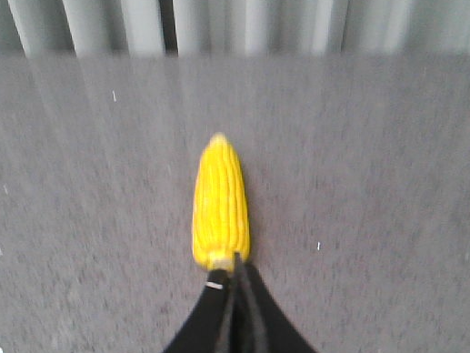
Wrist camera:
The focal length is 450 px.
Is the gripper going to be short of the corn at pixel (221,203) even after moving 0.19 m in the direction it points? Yep.
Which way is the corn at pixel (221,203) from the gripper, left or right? Left.
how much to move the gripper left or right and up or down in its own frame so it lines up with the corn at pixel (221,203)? Left 0.010 m and down 0.090 m.
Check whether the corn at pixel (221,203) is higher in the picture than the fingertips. Yep.
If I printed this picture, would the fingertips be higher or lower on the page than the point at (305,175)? Lower.
